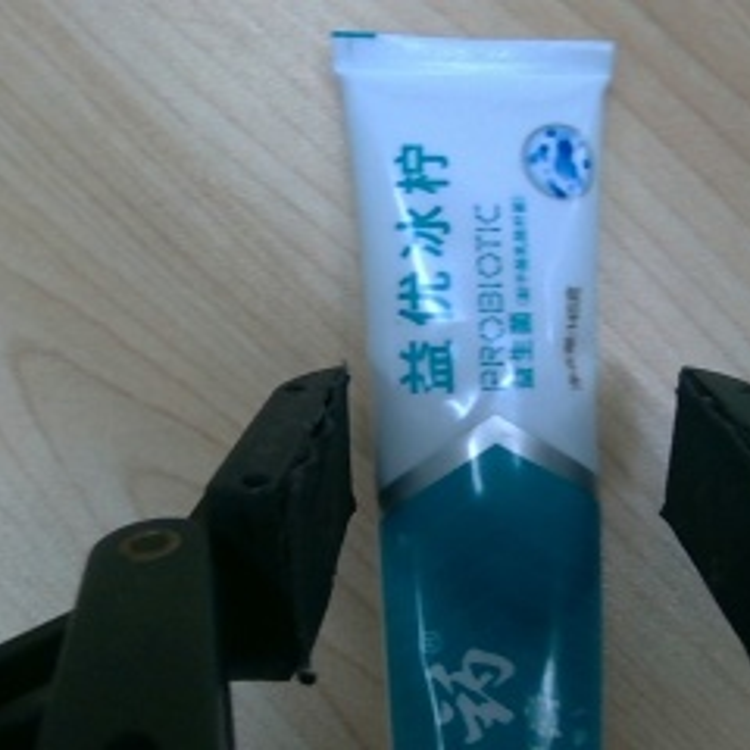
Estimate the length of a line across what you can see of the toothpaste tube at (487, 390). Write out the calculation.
Physical span ≈ 3.5 cm
Endpoints: (373, 390), (595, 390)
Apparent span = 595 - 373 = 222 px
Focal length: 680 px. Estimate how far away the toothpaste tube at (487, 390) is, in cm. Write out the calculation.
Distance = focal length × physical span / apparent span = 680 × 3.5 / 222 = 10.7 cm
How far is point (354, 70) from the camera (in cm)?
10.9
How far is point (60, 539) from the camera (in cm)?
11.8
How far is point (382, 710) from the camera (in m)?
0.120
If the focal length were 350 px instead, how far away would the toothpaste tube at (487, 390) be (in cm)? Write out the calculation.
Distance = focal length × physical span / apparent span = 350 × 3.5 / 222 = 5.5 cm
